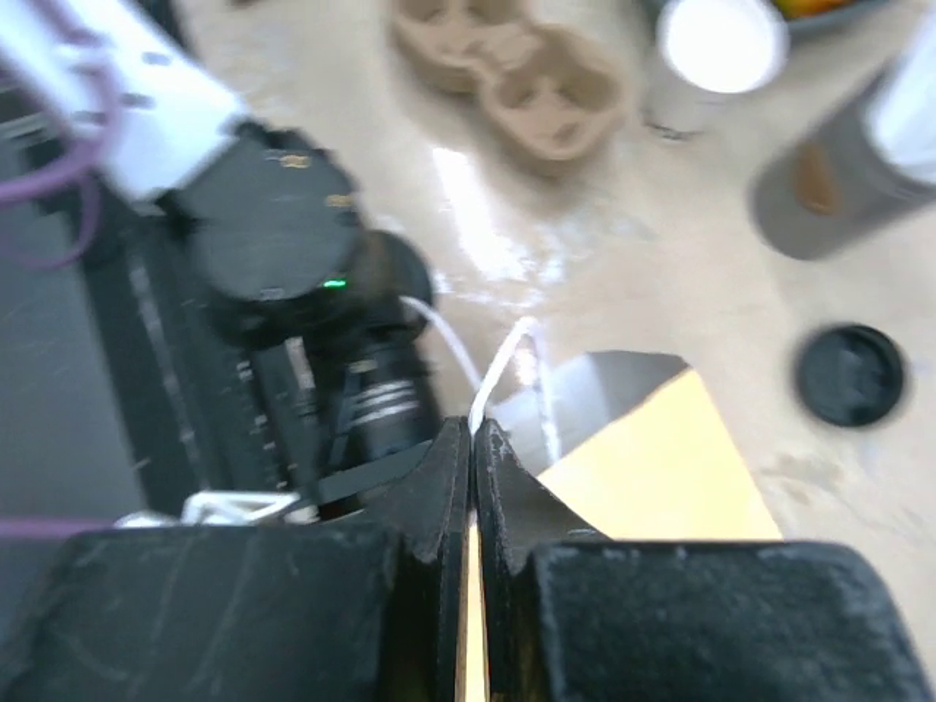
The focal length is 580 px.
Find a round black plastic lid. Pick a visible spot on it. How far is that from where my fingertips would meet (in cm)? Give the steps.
Where the fingertips would meet: pixel (474, 429), depth ≈ 14.9 cm
Round black plastic lid: pixel (850, 366), depth ≈ 50.4 cm
Ahead = object depth − fingertip depth = 50.4 − 14.9 = 35.5 cm
Right of the fingertips ≈ 33.0 cm
Down from the fingertips ≈ -1.2 cm
Distance = √(ahead² + right² + down²) = √(35.5² + 33.0² + (-1.2)²) = 48.5 cm
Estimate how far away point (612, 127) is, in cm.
46.4
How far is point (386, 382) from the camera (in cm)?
24.8
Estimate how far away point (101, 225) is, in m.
0.498
